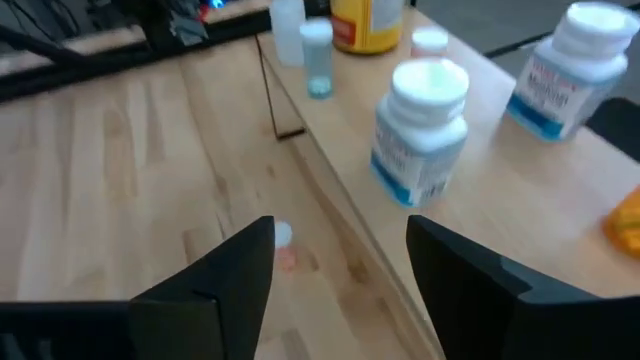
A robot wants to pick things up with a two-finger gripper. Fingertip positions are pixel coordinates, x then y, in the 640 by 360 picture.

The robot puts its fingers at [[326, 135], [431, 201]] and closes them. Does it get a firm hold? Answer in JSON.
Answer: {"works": false, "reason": "misses"}

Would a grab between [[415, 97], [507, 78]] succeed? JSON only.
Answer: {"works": false, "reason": "finger_hits_object"}

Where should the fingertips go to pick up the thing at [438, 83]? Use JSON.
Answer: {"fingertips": [[356, 116], [486, 140]]}

